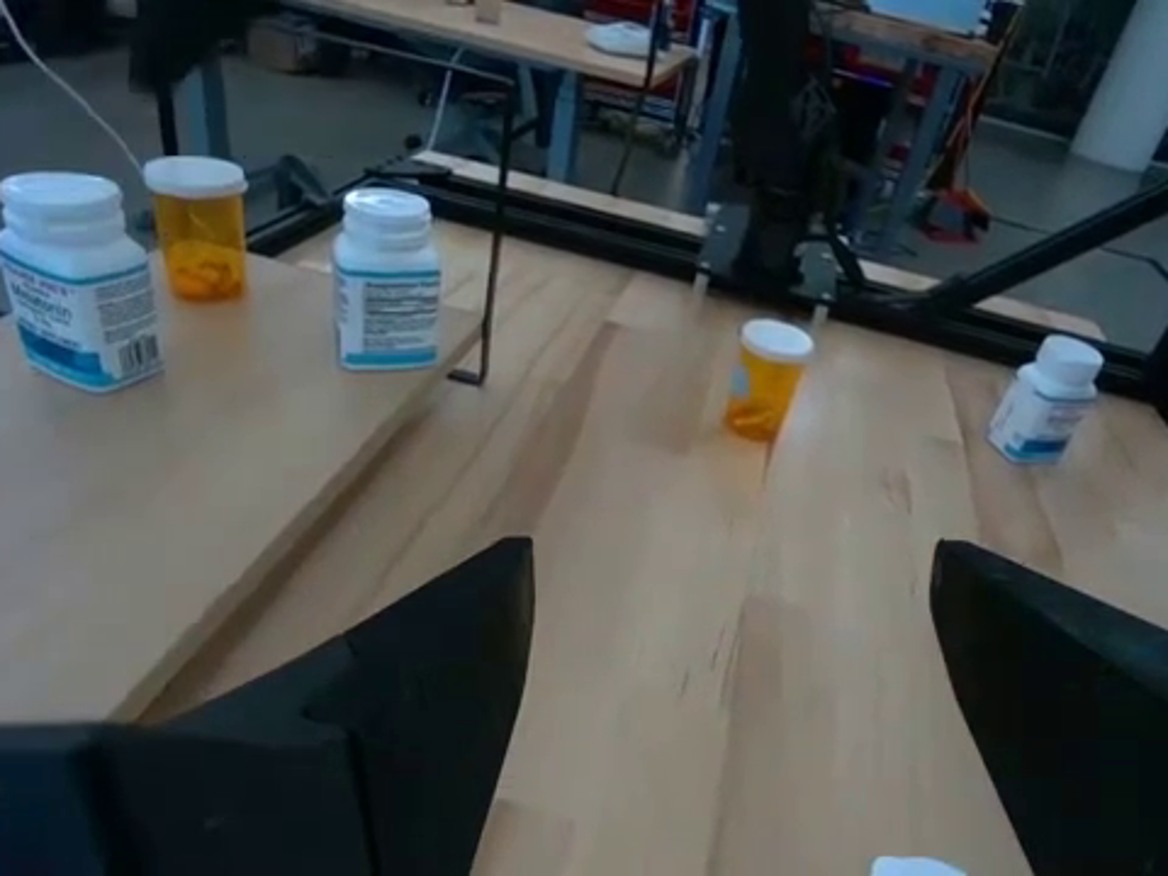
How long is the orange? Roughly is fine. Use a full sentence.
A ruler laid along the orange would read about 74 mm.

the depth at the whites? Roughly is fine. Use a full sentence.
The camera is separated from the whites by 307 mm.

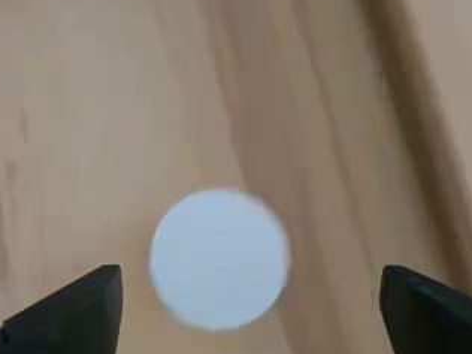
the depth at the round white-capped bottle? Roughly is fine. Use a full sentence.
The camera is separated from the round white-capped bottle by 153 mm.

